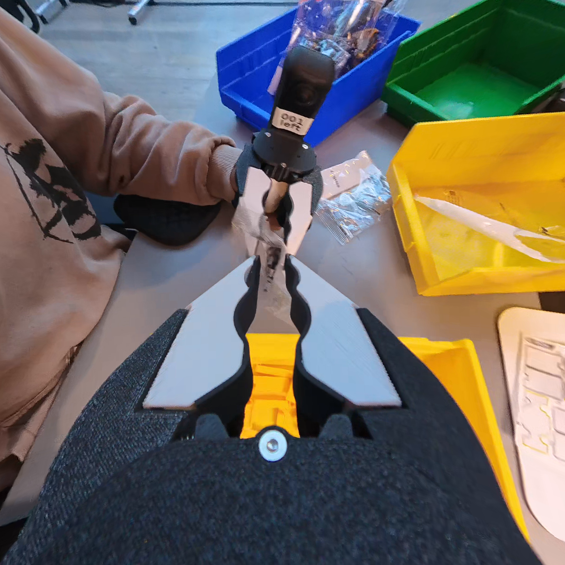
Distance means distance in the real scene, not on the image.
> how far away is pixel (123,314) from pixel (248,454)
361 millimetres
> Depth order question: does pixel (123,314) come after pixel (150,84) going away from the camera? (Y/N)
N
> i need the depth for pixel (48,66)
305 millimetres
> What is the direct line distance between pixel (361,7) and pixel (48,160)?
519 millimetres
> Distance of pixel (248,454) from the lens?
50 millimetres
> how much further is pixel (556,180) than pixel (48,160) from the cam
106 millimetres
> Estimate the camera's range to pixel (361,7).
410 millimetres
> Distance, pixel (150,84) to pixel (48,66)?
2004 millimetres
